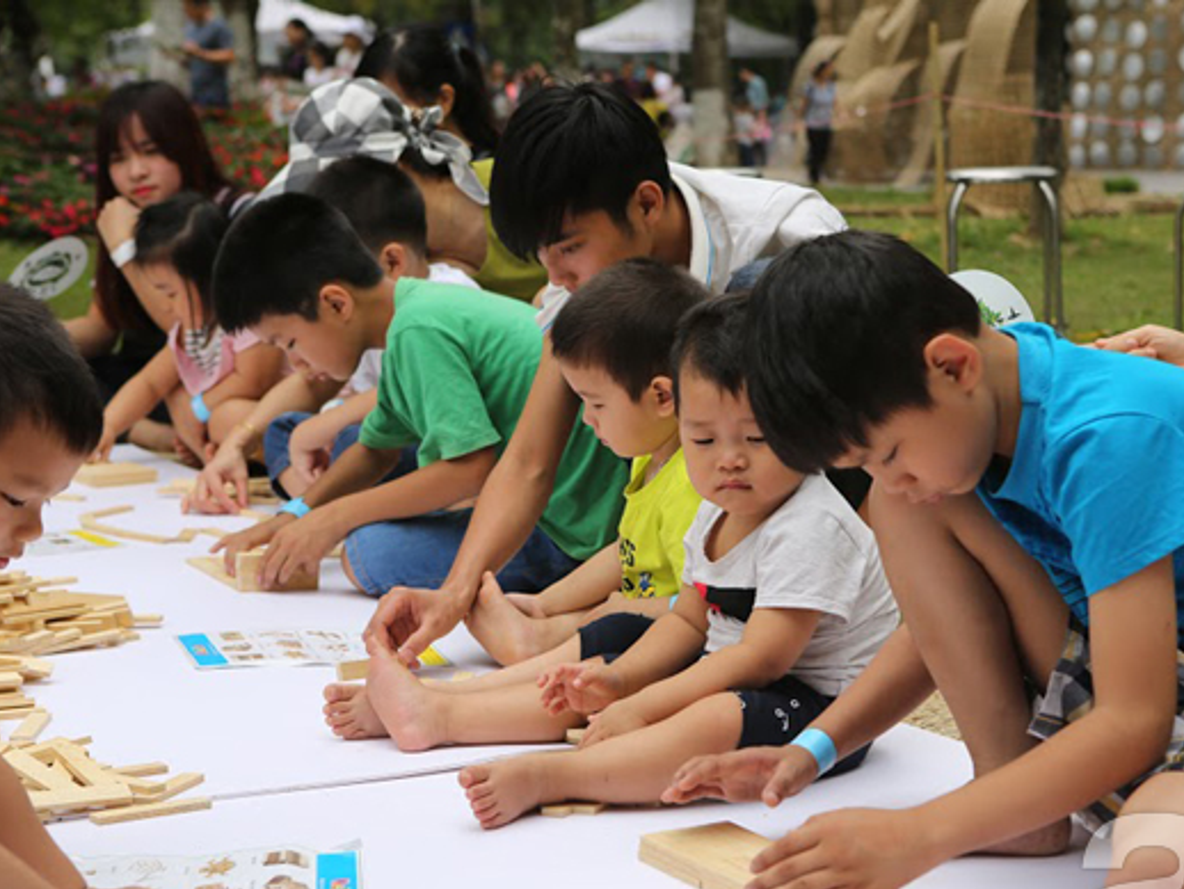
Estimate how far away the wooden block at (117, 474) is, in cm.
539.5
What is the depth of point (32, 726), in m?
2.836
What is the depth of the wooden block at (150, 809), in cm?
246.1
